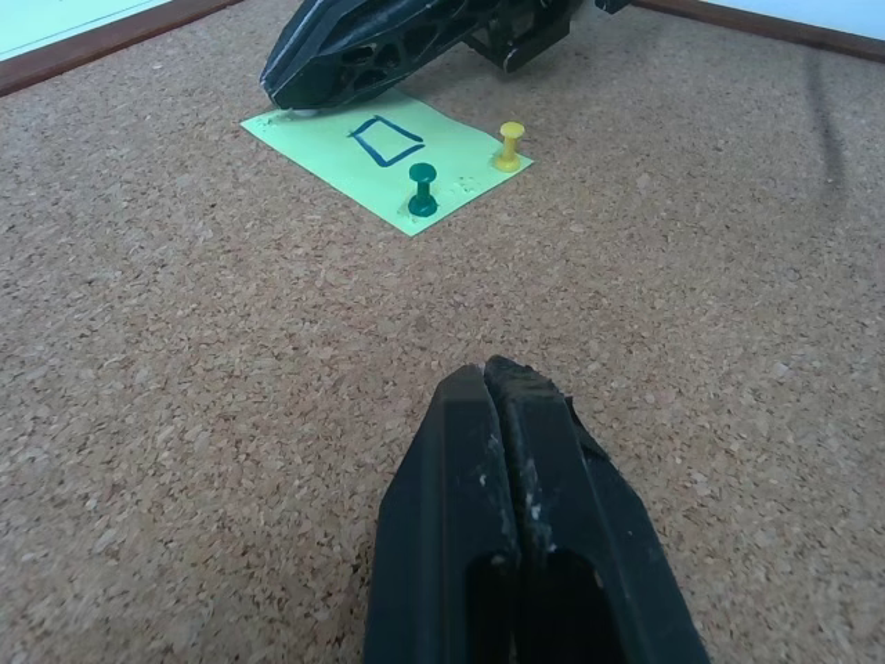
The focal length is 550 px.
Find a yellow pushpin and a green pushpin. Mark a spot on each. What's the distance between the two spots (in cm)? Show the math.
Yellow pushpin: pixel (512, 130), depth ≈ 15.6 cm
Green pushpin: pixel (422, 206), depth ≈ 14.5 cm
Difference across the image ≈ 3.5 cm
Depth difference = 15.6 - 14.5 = 1.1 cm
Total distance = √(difference across the image² + depth difference²) = √(3.5² + 1.1²) = 3.7 cm
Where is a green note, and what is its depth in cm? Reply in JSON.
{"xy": [364, 145], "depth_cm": 16.3}
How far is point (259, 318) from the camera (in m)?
0.118
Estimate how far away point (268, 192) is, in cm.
14.7
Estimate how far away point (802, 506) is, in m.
0.097
